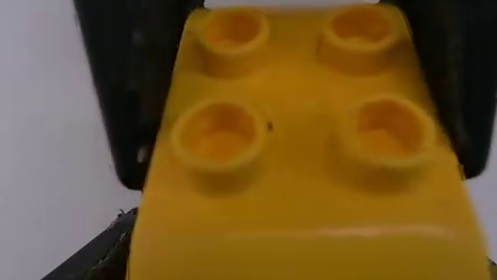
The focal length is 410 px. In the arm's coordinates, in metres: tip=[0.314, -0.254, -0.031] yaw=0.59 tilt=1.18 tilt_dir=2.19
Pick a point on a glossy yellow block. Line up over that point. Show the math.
Glossy yellow block: at (295, 143)
Going straight down, the gripper lands at: (273, 233)
Error right in the picture ≈ 0.006 m
Error up in the picture ≈ -0.011 m, after correcting for the viewing angle (in raw pixels, the point is above the landing spot)
Picture right, in the arm's axes = (cos(yaw), sin(yaw)) = (cos(0.59), sin(0.59)) = (0.831, 0.556)
Picture up, in the arm's axes = (-sin(yaw), cos(yaw)) = (-0.556, 0.831)
Move = error right * picture right + error up * picture up = 0.006 * (0.831, 0.556) + (-0.011) * (-0.556, 0.831) = (0.011, -0.006) m
New position = tip + move = (0.314, -0.254) + (0.011, -0.006) = (0.325, -0.260) m
Length of the move = sqrt(0.011^2 + (-0.006)^2) = 0.013 m
Lined up already (within 0.02 m)? 0.013 < 0.02, so yes
